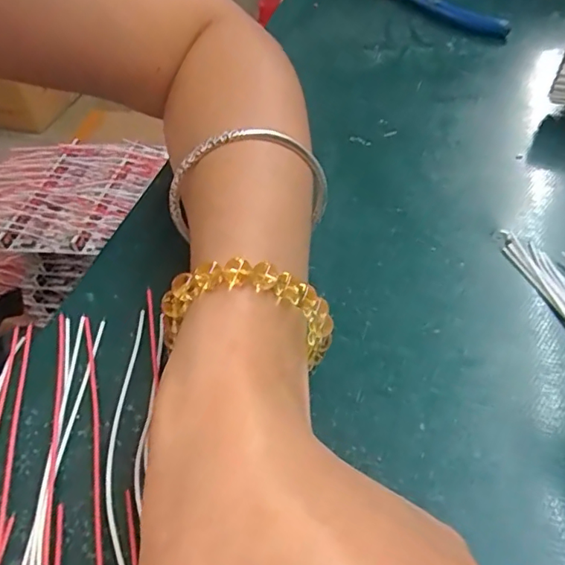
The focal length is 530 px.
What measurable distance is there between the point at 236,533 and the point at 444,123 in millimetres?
264

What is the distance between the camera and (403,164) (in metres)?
0.288

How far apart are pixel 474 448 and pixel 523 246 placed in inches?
4.09

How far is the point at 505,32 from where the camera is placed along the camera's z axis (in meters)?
0.353

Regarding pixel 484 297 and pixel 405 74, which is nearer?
pixel 484 297

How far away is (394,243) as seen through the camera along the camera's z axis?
0.809 ft

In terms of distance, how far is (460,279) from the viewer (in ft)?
0.746

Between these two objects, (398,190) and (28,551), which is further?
(398,190)

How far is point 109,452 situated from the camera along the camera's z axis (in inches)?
7.36

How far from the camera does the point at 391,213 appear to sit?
0.262 meters

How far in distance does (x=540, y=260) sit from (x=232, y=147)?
0.143m

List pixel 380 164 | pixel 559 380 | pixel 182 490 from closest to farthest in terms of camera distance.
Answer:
pixel 182 490 < pixel 559 380 < pixel 380 164

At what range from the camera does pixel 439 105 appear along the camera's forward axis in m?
0.316

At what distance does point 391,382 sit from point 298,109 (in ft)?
0.441

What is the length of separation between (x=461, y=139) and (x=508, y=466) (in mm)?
189

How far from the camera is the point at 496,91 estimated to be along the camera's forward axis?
325mm

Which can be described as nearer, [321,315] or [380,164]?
[321,315]

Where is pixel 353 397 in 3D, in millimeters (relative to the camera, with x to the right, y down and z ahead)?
(27, 43, 196)

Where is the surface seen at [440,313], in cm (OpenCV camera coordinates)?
(6.6, 1.3, 21.7)

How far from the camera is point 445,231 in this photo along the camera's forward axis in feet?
0.817

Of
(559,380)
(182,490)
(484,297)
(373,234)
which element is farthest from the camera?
(373,234)

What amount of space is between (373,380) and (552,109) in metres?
0.208

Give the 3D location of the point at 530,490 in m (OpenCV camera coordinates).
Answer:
(0.081, 0.068, 0.169)
